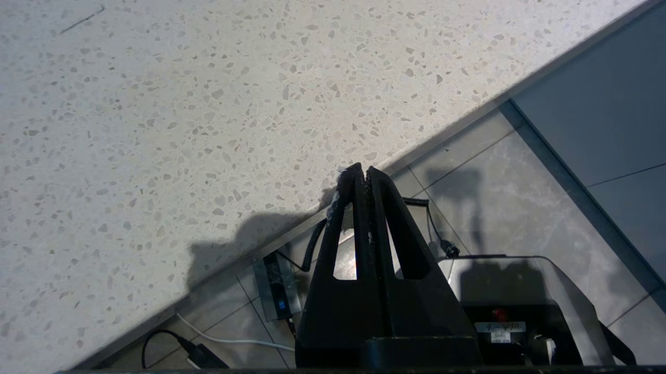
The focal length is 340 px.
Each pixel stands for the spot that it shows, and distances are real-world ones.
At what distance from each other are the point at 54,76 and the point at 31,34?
0.088ft

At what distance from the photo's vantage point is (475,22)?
178 millimetres

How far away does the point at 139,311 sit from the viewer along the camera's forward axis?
0.479 ft

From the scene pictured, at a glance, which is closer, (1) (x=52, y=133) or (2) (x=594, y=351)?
(1) (x=52, y=133)

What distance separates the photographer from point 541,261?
75.0 centimetres

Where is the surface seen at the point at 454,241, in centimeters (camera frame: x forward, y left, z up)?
(100.5, -35.3, -15.3)

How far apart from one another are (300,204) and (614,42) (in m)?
0.806

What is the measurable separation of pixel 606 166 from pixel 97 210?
1043mm

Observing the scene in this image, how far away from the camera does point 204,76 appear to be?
16.8cm

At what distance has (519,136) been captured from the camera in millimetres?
1071

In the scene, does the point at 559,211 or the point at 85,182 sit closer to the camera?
the point at 85,182

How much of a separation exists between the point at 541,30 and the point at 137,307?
243 mm

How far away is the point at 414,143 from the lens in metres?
0.164

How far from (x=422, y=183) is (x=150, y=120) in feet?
3.106

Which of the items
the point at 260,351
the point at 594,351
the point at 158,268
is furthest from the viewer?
the point at 260,351

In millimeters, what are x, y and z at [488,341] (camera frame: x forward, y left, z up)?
(728, -331, -331)

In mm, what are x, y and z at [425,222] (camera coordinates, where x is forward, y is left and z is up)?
(1012, -268, -98)

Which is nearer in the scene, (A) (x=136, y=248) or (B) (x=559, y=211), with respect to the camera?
(A) (x=136, y=248)

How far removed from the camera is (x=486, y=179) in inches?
41.03

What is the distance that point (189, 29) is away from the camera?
172mm

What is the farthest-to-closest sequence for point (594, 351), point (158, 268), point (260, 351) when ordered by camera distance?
point (260, 351) > point (594, 351) > point (158, 268)

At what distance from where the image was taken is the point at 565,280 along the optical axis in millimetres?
747

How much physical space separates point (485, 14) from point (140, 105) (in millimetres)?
186
